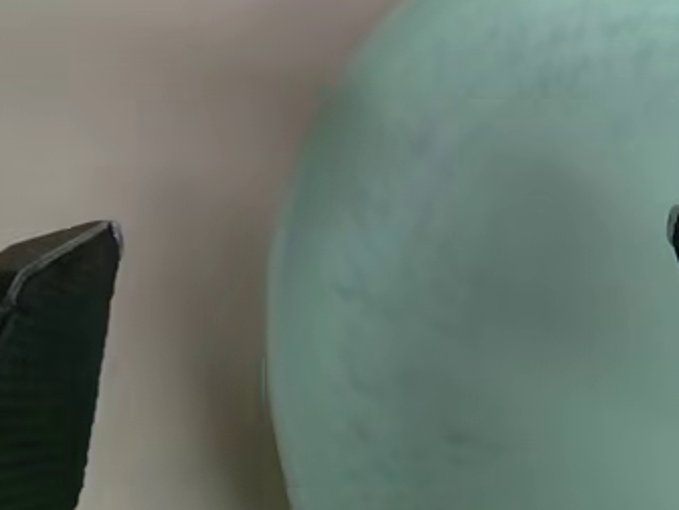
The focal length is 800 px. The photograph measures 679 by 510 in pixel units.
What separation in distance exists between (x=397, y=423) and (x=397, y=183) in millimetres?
46

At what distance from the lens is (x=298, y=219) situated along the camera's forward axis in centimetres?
15.6

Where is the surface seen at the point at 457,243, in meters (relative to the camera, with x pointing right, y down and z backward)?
(0.023, -0.002, -0.157)

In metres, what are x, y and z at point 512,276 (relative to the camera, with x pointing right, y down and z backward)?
(0.033, 0.004, -0.156)

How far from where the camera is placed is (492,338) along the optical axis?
5.94 inches

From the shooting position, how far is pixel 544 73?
16.9cm

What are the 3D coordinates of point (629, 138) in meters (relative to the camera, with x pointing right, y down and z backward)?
(0.062, -0.025, -0.171)

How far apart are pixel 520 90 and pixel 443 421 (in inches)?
2.80

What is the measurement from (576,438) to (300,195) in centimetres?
6.8

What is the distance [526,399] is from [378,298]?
3.2 cm

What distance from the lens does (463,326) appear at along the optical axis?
0.151m

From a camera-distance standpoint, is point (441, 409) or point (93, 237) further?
point (441, 409)

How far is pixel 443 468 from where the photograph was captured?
0.467 ft

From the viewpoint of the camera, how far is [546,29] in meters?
0.169

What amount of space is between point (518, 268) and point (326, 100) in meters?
0.052

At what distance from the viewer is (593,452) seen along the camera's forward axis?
5.70 inches

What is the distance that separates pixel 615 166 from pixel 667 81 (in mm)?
25

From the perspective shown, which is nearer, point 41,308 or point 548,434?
point 41,308

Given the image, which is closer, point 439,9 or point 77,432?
point 77,432

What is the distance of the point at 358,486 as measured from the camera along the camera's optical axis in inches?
5.52

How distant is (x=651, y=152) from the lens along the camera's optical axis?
0.560 feet
